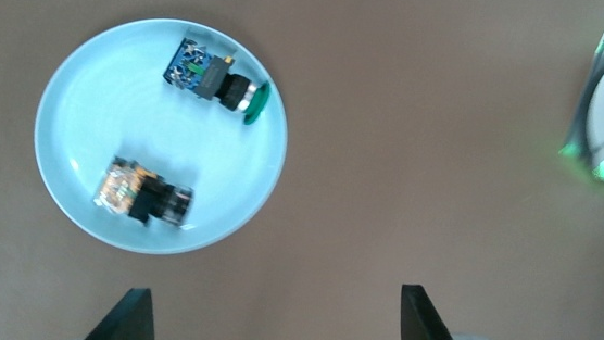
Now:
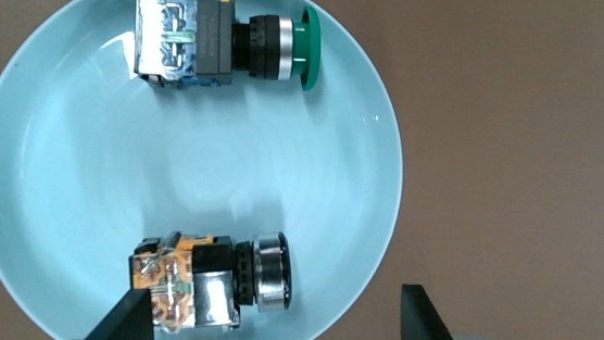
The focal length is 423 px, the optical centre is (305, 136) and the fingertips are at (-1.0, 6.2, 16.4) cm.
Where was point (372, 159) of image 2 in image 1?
[260, 172]
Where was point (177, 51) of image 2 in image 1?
[190, 75]
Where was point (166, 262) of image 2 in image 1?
[128, 177]
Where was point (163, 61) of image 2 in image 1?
[180, 76]
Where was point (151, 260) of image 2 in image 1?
[119, 171]
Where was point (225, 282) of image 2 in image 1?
[151, 200]
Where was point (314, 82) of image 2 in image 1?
[252, 122]
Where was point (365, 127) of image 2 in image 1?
[265, 156]
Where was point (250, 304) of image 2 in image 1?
[157, 218]
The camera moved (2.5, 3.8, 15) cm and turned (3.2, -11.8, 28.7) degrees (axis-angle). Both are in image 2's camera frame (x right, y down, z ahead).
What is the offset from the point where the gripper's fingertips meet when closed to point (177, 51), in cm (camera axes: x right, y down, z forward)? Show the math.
In image 1: (190, 75)
Lens distortion: small
Without the rotation = (190, 75) rotated by (-3.2, 11.8, -28.7) degrees = (268, 139)
Shift in x = 268 - 177 = 91 px
Pixels from centre = 268 - 305 = -37 px
Depth = (focal length * move right - pixels from centre * move ahead) / shift = (423 * 2.5 - (-37) * 15) / 91 = (1057.5 - (-555)) / 91 = 1612.5 / 91 = 17.7 cm
Right of the camera = (x - centre x) * depth / focal length = (177 - 305) * 17.7 / 423 = -5.4 cm
Down from the camera = (y - centre y) * depth / focal length = (51 - 136) * 17.7 / 423 = -3.6 cm
From the fingertips = (right, down, depth) - fingertips = (-5.4, -3.6, 17.7) - (-1.0, 6.2, 16.4) = (-4.4, -9.8, 1.3) cm
Between the fingers? no
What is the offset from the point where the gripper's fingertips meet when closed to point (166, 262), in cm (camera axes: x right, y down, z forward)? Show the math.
In image 1: (128, 177)
Lens distortion: small
Without the rotation = (128, 177) rotated by (-3.2, 11.8, -28.7) degrees = (263, 253)
Shift in x = 263 - 166 = 97 px
Pixels from centre = 263 - 305 = -42 px
Depth = (focal length * move right - pixels from centre * move ahead) / shift = (423 * 2.5 - (-42) * 15) / 97 = (1057.5 - (-630)) / 97 = 1687.5 / 97 = 17.4 cm
Right of the camera = (x - centre x) * depth / focal length = (166 - 305) * 17.4 / 423 = -5.7 cm
Down from the camera = (y - centre y) * depth / focal length = (262 - 136) * 17.4 / 423 = 5.2 cm
From the fingertips = (right, down, depth) - fingertips = (-5.7, 5.2, 17.4) - (-1.0, 6.2, 16.4) = (-4.7, -1.0, 1.0) cm
Between the fingers? maybe
